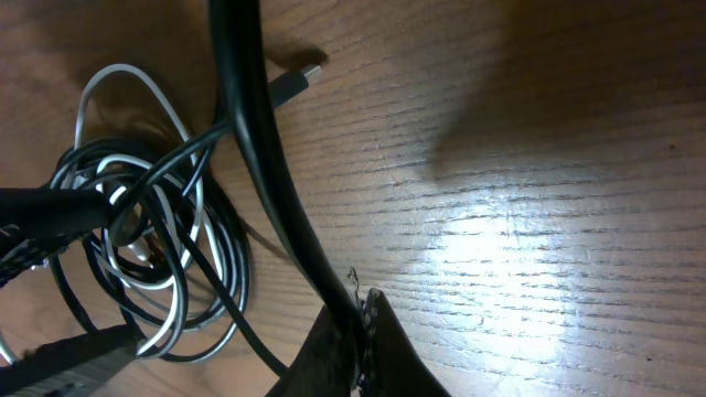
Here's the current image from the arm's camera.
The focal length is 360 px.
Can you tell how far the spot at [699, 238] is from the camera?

approximately 9.5cm

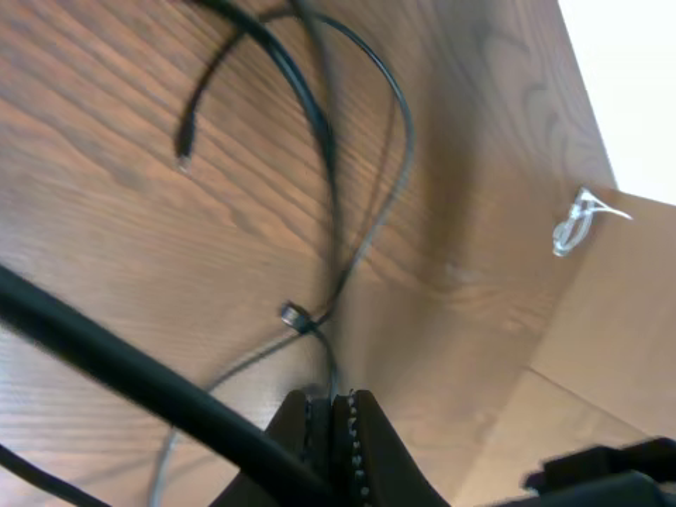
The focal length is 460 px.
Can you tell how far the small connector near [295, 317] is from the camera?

approximately 38.8cm

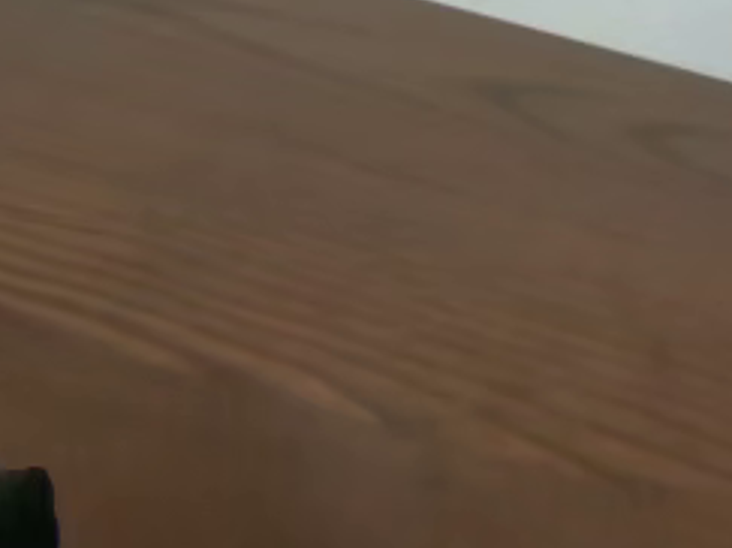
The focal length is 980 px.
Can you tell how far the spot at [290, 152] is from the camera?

approximately 44.8cm

